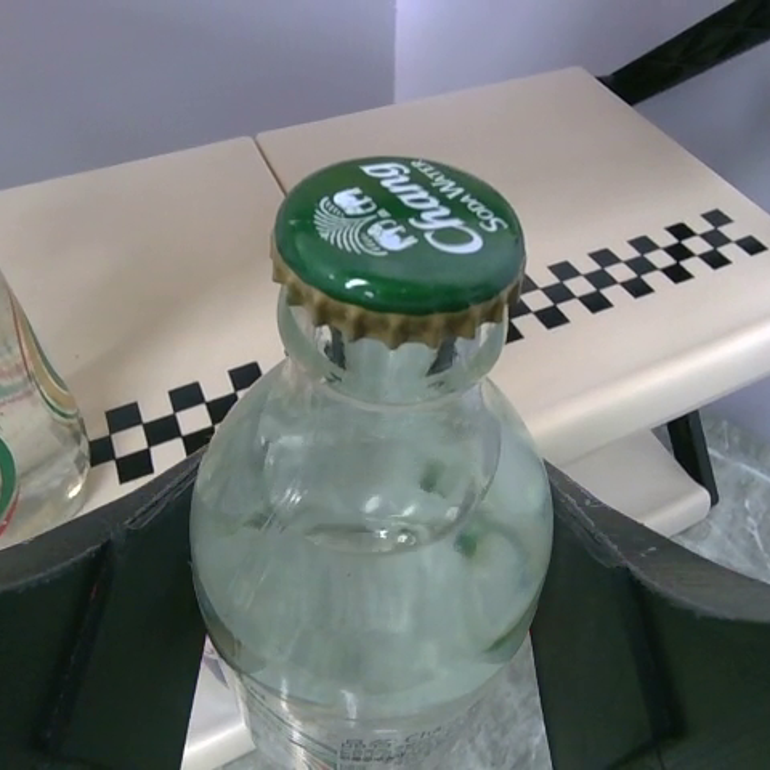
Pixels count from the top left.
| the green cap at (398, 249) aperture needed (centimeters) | 3.2 |
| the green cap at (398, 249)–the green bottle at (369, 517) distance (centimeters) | 4.0 |
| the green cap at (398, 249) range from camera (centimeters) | 7.7 |
